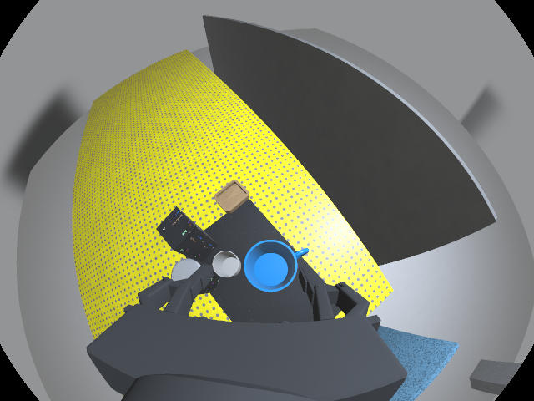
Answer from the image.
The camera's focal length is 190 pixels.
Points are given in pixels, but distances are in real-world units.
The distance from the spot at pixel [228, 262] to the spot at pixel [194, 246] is 0.113 m.
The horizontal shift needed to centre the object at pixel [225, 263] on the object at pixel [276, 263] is 0.096 m.
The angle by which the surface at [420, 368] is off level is 90°.
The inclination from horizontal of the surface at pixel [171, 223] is 0°.
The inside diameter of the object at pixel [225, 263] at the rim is 0.055 m.
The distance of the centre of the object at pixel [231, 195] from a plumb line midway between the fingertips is 0.234 m.
